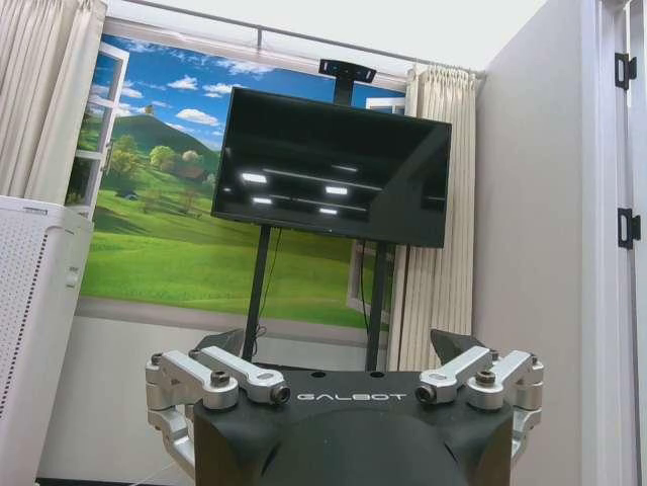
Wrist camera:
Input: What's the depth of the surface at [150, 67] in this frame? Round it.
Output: It's 1.9 meters away.
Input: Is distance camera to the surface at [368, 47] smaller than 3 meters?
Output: yes
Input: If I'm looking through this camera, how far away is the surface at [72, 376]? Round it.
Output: Roughly 1.6 meters.
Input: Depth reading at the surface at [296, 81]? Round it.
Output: Maybe 2.0 meters.
